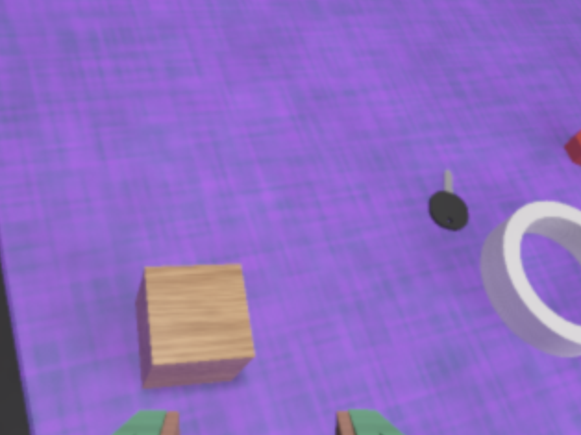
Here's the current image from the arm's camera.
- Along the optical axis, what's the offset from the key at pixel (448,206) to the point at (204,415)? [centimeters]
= -11.4
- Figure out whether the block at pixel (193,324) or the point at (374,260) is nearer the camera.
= block at pixel (193,324)
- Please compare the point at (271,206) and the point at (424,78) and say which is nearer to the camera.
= point at (271,206)
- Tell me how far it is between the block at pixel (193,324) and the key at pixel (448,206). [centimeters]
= 21.1
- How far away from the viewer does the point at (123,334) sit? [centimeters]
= 28.9
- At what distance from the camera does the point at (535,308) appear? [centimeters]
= 35.2
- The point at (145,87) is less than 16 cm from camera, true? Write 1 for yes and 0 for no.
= 0
